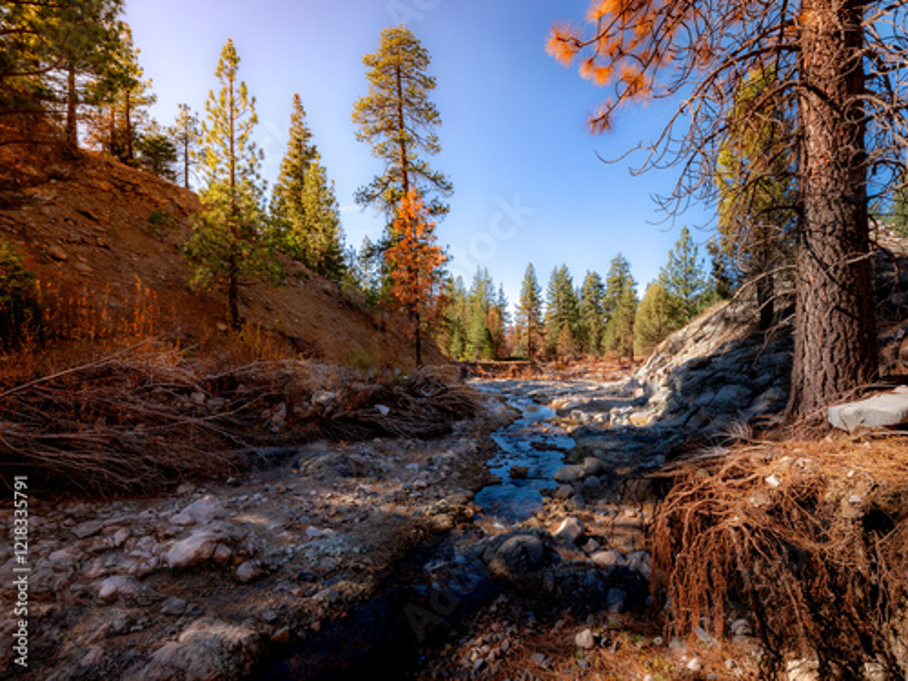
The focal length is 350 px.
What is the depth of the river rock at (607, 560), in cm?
339.1
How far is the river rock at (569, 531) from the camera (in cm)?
389.2
